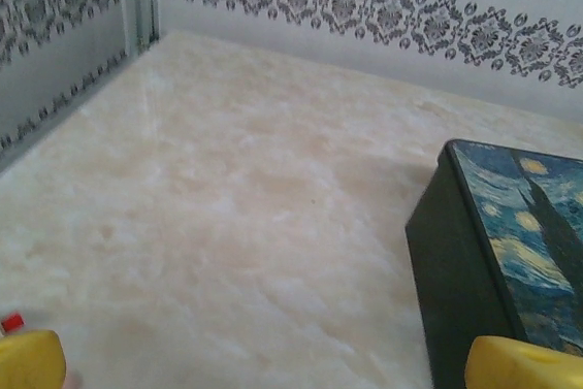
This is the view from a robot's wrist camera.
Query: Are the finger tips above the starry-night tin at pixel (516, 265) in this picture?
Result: No.
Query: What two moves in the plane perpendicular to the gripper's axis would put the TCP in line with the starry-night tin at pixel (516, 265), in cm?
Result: Right by 12.9 centimetres, down by 4.6 centimetres.
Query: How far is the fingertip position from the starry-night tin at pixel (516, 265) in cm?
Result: Around 17.2 centimetres.
